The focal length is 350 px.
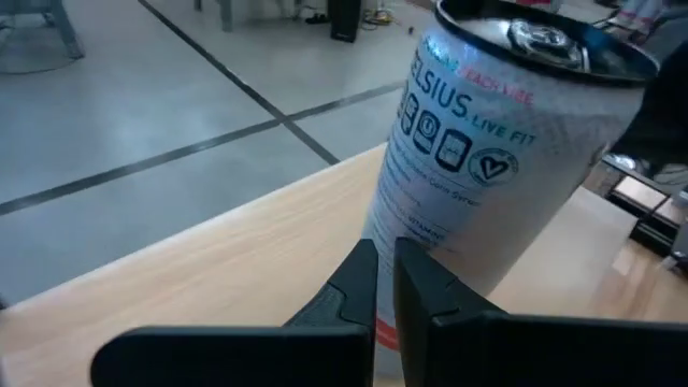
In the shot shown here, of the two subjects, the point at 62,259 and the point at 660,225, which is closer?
the point at 660,225

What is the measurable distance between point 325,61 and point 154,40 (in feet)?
4.330

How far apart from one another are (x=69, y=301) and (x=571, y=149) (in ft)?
0.723

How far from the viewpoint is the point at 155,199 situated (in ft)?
4.979

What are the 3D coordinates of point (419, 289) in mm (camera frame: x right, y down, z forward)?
(15, 19, 71)

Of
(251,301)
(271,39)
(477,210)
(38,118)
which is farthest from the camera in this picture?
(271,39)

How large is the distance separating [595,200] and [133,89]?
8.042ft

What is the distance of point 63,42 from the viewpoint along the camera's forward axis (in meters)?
2.322

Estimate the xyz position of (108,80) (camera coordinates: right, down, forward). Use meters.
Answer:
(-1.474, -0.720, 2.135)

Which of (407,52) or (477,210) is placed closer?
(477,210)

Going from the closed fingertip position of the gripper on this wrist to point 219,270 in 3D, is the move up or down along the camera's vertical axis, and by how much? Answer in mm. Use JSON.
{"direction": "down", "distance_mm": 23}

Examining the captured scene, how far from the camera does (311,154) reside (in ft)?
6.357

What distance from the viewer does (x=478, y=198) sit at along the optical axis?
0.313 feet

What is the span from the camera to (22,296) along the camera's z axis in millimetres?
1129

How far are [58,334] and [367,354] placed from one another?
0.618ft

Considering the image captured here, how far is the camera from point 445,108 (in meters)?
0.088

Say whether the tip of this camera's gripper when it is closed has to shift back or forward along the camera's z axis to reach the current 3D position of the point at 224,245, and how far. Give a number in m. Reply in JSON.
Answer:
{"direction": "forward", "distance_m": 0.101}

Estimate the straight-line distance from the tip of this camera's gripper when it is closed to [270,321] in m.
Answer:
0.099

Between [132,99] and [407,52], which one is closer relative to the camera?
[132,99]

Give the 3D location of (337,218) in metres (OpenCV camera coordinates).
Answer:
(-0.006, 0.016, 0.242)

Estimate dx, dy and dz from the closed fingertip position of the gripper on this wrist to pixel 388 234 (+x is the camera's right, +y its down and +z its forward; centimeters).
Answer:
(0.4, -0.6, 1.0)

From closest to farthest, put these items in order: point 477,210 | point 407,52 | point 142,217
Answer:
point 477,210
point 142,217
point 407,52

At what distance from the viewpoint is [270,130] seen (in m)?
2.035

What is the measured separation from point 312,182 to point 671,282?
1.689 ft

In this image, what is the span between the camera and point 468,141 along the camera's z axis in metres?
0.088

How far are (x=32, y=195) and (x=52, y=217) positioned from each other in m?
0.171

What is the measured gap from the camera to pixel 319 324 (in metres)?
0.058
